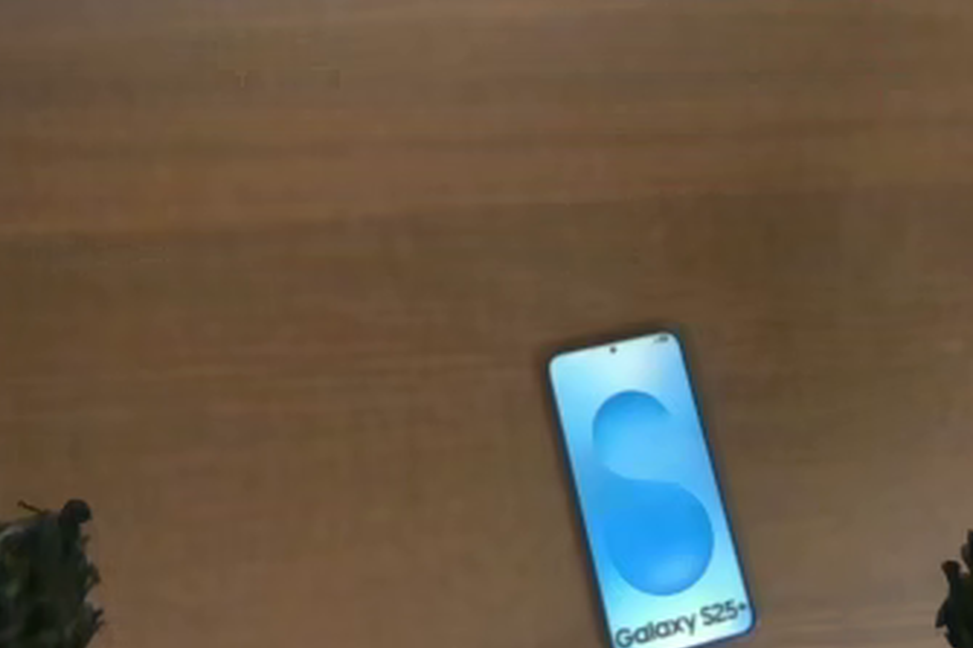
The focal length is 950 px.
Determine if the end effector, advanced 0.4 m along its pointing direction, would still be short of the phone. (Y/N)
N
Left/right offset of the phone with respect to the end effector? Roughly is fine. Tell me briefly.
Estimate: 0.06 m right.
